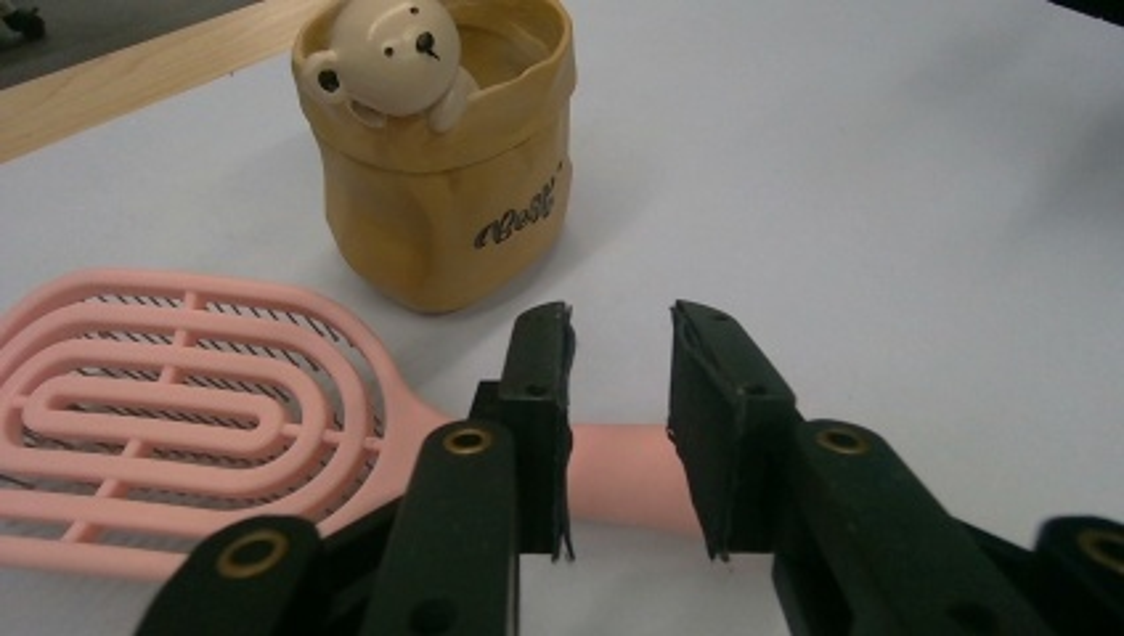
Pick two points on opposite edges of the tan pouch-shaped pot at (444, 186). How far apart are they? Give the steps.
Actual size ≈ 7.3 cm
Edges: (322, 156), (568, 156)
Size in pixels = 568 − 322 = 246 px
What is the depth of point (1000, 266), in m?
0.22
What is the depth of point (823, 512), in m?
0.06
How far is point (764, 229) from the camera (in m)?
0.23
